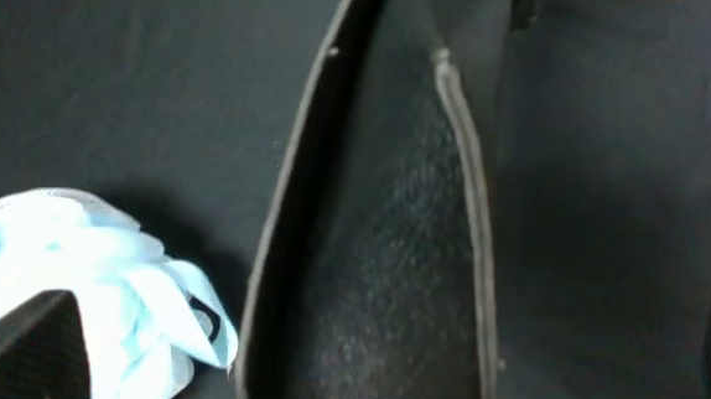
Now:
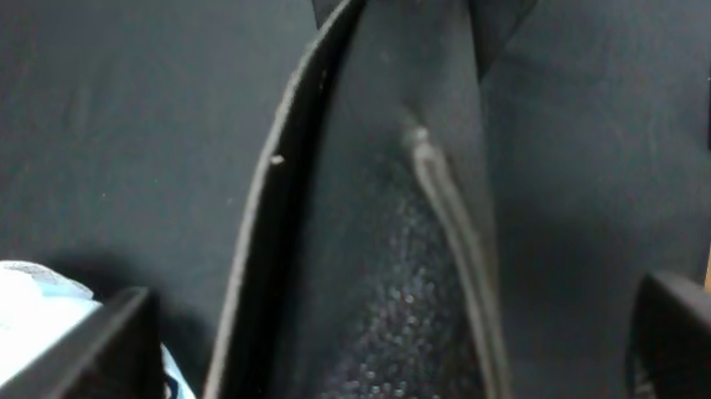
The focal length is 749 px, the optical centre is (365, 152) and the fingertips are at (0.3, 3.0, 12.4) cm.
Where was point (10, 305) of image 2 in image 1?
[60, 231]
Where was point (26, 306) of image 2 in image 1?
[74, 231]
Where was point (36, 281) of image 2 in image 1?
[85, 211]
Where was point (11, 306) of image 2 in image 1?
[61, 232]
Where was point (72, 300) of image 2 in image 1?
[120, 231]
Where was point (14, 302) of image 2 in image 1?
[63, 228]
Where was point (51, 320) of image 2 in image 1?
[97, 247]
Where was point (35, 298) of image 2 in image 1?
[83, 225]
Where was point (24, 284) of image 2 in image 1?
[72, 211]
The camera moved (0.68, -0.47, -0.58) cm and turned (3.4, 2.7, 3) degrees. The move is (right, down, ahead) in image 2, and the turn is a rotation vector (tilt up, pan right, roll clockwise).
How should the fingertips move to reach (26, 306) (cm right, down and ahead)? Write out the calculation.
In image 1: (74, 231)
Lens distortion: small, but there's too little parallax to triangulate reliably
Depth ≈ 33.1 cm
Right of the camera ≈ -14.8 cm
Down from the camera ≈ 6.7 cm
Offset = (right, down, depth) - fingertips = (-14.8, 6.7, 33.1) - (0.3, 3.0, 12.4) = (-15.1, 3.7, 20.7) cm
Between the fingers? no
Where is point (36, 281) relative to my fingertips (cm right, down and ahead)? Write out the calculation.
In image 1: (85, 211)
Lens distortion: small, but there's too little parallax to triangulate reliably
Depth ≈ 34.1 cm
Right of the camera ≈ -14.8 cm
Down from the camera ≈ 5.8 cm
Offset = (right, down, depth) - fingertips = (-14.8, 5.8, 34.1) - (0.3, 3.0, 12.4) = (-15.1, 2.8, 21.7) cm
Between the fingers? no
